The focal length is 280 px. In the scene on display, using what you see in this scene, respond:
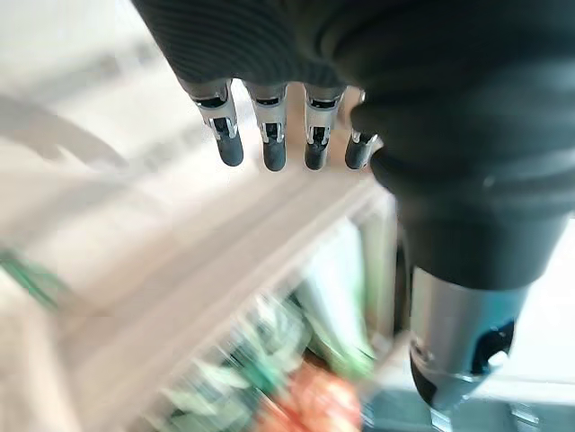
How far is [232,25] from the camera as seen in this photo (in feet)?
0.198

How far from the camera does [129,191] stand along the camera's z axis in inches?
10.20

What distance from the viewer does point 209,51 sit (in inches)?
2.74

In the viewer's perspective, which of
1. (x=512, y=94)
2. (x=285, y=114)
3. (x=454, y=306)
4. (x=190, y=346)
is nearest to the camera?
(x=512, y=94)

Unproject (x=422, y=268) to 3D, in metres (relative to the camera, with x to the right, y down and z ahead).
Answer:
(0.028, 0.008, 0.062)

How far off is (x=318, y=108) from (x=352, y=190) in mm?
157

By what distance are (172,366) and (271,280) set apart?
9.0 centimetres

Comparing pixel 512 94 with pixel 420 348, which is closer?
pixel 512 94

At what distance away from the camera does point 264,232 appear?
0.258 meters

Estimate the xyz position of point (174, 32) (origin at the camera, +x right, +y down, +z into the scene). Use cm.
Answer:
(-2.8, -4.7, 6.6)

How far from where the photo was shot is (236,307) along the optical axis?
21.5 cm

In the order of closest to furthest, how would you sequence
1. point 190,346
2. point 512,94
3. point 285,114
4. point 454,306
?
point 512,94
point 454,306
point 285,114
point 190,346

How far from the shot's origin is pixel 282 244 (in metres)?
0.247

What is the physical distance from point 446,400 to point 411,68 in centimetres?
8.5

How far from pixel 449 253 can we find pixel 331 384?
1.494 ft

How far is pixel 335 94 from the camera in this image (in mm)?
117

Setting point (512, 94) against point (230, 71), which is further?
point (230, 71)

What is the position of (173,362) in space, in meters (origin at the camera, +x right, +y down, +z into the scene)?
(-0.082, 0.089, 0.194)

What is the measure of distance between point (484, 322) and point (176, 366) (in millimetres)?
194

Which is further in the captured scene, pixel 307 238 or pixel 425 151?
pixel 307 238

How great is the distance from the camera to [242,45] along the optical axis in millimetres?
65

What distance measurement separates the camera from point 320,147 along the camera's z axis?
0.167m

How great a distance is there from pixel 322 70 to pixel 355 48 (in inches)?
0.98
